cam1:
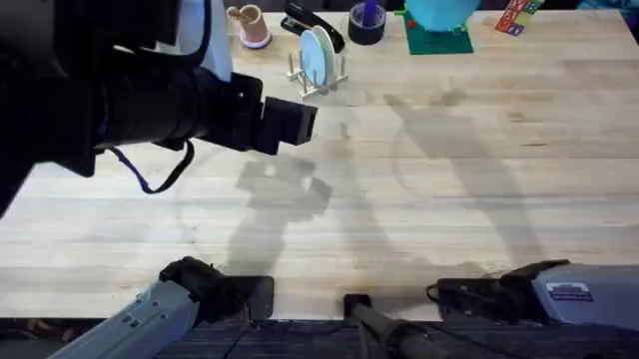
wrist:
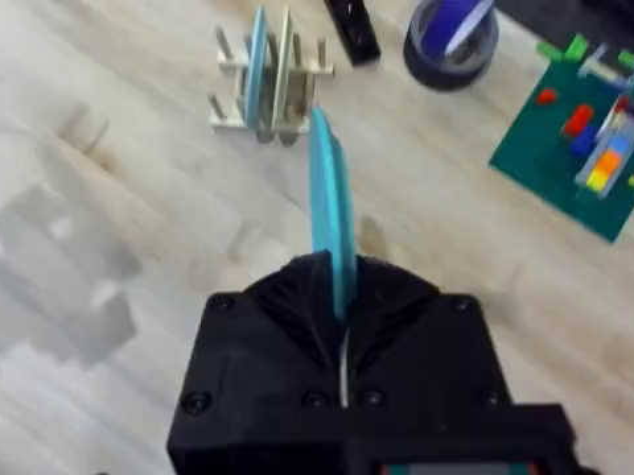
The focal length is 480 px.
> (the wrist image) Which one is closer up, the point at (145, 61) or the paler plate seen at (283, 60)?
paler plate seen at (283, 60)
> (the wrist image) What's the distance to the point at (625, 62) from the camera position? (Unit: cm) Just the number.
44.4
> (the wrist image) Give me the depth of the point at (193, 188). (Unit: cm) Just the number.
52.7
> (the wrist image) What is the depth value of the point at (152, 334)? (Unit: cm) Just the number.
50.8
